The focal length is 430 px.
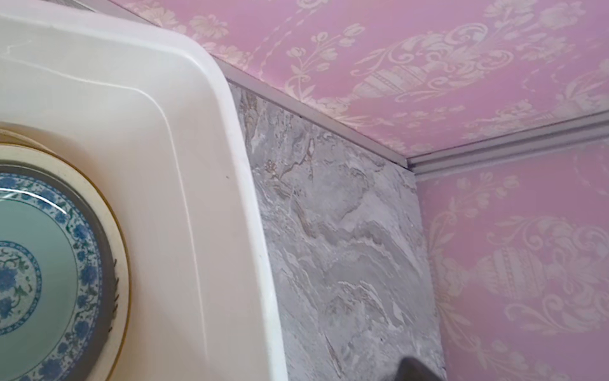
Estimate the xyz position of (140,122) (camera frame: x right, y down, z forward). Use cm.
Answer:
(-11.4, -4.4, 28.0)

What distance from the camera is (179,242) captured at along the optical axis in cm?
28.2

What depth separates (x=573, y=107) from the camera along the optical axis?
0.796m

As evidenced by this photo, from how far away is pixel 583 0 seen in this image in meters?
0.538

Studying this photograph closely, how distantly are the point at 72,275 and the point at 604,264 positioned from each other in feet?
2.623

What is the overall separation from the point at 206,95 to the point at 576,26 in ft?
1.650

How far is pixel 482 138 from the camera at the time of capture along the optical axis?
896mm

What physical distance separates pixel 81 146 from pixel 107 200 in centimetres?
5.0

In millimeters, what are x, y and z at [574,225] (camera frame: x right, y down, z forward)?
(408, 43, 841)

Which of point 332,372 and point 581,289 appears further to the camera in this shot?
point 581,289

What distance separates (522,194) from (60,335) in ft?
2.675

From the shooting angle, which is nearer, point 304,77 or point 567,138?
point 304,77

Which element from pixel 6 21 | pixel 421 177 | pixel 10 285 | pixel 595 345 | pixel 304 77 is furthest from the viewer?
pixel 421 177

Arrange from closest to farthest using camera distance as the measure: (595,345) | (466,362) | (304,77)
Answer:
1. (304,77)
2. (595,345)
3. (466,362)

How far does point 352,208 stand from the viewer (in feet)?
2.355

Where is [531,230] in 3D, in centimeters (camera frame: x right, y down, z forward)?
(36.1, 5.5, 87.2)

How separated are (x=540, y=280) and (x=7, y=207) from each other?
83.4 centimetres

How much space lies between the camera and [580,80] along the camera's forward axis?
0.711 metres

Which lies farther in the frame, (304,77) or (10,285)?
(304,77)

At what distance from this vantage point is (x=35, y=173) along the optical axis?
256mm

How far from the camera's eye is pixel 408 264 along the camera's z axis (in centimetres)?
82.6

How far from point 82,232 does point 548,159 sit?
2.664 feet

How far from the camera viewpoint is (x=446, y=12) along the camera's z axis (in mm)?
526
